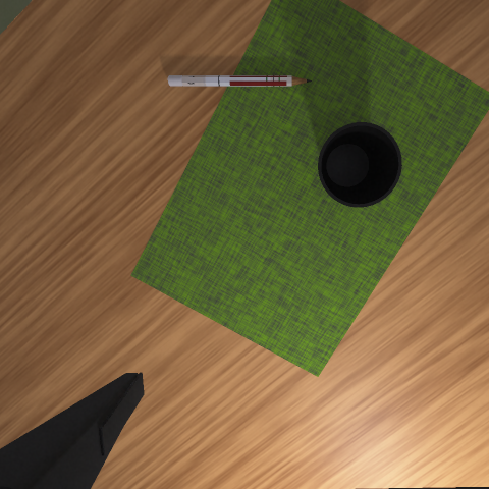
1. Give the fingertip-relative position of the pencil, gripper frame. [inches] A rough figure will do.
left by 2; up by 6; forward by 14
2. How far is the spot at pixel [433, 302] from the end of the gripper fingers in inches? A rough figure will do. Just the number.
16
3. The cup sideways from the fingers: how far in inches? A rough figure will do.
right by 3
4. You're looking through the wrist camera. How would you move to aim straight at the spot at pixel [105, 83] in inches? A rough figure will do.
left by 8; up by 6
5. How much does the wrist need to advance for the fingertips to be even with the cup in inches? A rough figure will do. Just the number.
14
